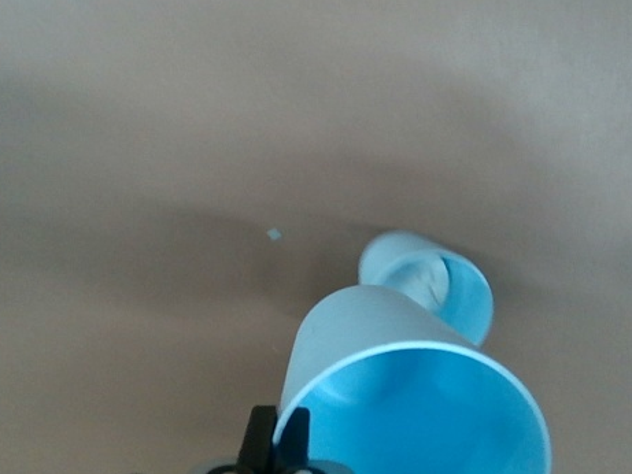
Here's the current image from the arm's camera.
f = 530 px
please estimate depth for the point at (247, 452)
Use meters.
0.131 meters

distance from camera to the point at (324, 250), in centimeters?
37.2 centimeters

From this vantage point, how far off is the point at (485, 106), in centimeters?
35.3 centimeters

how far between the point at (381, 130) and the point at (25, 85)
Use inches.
8.9 inches

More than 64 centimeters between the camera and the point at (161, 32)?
no

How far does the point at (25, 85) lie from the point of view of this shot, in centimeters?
33.1 centimeters

